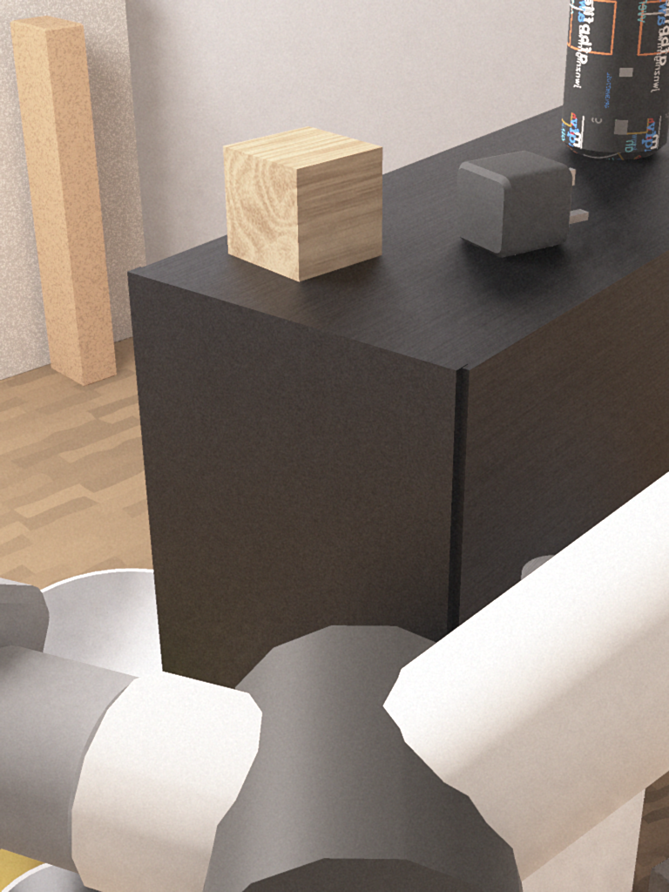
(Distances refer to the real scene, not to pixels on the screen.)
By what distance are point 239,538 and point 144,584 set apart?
34.8 cm

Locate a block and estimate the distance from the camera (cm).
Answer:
[304,201], 60.5 cm

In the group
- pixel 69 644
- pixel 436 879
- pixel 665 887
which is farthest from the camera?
pixel 69 644

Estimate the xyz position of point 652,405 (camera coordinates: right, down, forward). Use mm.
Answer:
(167, -21, 696)

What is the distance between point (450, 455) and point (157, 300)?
17.1cm

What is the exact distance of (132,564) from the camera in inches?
88.81

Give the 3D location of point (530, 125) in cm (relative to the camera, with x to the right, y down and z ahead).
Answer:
(12.9, -21.1, 87.1)

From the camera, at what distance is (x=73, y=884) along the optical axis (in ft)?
2.331

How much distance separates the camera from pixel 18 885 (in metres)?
0.693

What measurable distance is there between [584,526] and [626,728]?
0.352m

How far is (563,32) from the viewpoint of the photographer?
3.301 meters

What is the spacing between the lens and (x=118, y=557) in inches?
89.59

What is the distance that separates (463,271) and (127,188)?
245.3 centimetres

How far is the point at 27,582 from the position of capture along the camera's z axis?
2.212m

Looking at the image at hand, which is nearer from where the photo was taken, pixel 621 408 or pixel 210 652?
pixel 621 408

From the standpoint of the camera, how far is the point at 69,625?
0.977 m

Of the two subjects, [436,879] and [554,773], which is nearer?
[436,879]

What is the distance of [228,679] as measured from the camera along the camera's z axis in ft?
2.319
